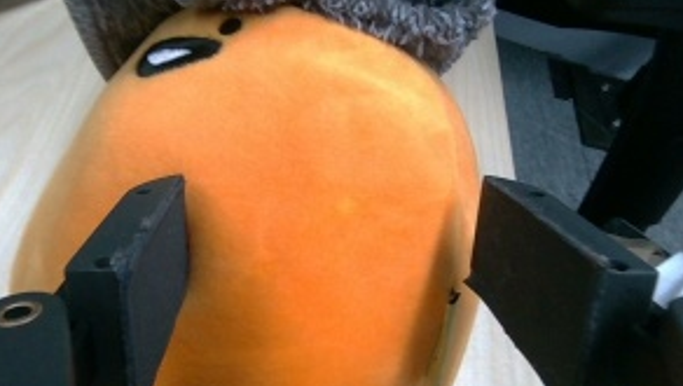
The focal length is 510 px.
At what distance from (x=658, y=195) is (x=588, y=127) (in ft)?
3.075

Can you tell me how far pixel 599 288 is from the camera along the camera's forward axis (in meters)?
0.072

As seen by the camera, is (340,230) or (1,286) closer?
(340,230)

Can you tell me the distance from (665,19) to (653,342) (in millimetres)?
289

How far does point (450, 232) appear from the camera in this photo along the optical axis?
0.099m

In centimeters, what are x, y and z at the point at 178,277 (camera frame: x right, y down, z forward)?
(-2.9, 1.5, 8.7)

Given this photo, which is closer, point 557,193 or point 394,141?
point 394,141

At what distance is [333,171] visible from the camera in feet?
0.302

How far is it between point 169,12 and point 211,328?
0.085 m

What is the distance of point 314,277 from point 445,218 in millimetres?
27

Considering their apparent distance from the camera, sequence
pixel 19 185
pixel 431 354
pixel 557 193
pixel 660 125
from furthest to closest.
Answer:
pixel 557 193 → pixel 660 125 → pixel 19 185 → pixel 431 354

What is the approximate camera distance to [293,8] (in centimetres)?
12.1

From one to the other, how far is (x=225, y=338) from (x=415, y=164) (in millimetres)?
47

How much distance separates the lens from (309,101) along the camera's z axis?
110mm

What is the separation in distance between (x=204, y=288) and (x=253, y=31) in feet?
0.198

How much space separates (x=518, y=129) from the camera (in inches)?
50.67

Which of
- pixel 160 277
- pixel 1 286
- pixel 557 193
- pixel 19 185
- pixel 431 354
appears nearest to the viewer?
pixel 160 277

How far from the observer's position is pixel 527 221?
0.286ft

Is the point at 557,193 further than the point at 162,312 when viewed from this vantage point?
Yes

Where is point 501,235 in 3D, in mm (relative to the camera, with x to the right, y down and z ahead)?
(28, 7, 95)

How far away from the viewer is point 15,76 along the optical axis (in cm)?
22.6

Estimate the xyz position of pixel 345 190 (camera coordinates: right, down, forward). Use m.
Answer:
(0.000, 0.000, 0.092)

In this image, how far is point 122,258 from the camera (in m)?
0.064
